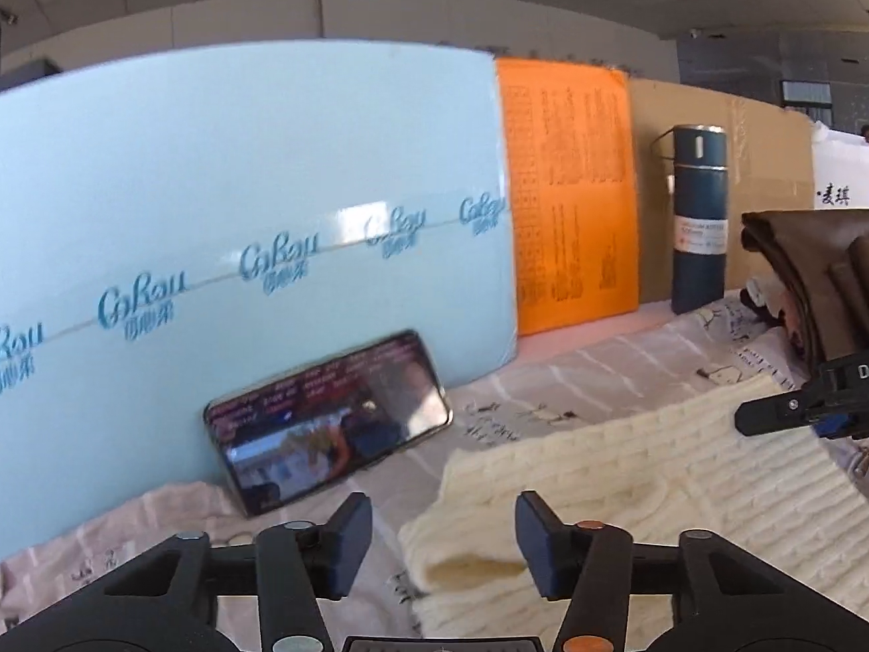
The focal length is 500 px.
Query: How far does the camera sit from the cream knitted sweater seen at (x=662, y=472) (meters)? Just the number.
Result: 0.209
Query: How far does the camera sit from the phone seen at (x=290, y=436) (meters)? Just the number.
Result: 0.291
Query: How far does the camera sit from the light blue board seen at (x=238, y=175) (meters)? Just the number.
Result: 0.248
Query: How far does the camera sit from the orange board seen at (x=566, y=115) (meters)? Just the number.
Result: 0.444
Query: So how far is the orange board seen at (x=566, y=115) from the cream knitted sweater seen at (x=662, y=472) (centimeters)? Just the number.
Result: 39.3
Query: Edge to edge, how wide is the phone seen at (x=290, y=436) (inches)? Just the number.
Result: 2.9
